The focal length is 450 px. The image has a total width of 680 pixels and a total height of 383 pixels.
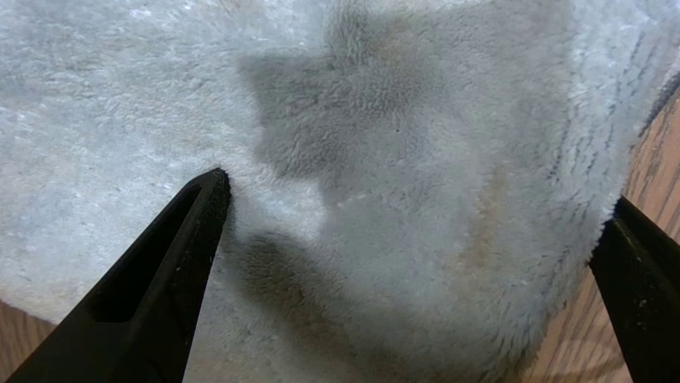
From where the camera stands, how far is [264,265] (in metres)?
0.13

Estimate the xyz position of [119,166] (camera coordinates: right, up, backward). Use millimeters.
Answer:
(-64, 7, -133)

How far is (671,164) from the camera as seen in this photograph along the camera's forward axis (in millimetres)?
129

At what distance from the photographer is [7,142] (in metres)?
0.13

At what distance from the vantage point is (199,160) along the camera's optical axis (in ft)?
0.43

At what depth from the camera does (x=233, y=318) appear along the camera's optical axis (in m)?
0.14

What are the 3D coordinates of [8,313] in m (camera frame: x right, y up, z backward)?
(-0.131, -0.048, -0.180)

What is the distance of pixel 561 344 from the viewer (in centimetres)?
15.7

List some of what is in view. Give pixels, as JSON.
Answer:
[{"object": "cloth", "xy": [363, 161]}]

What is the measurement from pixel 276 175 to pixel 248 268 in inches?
1.15

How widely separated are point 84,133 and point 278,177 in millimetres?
55

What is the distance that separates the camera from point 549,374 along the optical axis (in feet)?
0.53

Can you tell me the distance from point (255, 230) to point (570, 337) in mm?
117

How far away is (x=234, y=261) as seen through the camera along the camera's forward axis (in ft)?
0.44

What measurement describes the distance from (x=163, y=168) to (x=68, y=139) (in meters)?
0.03
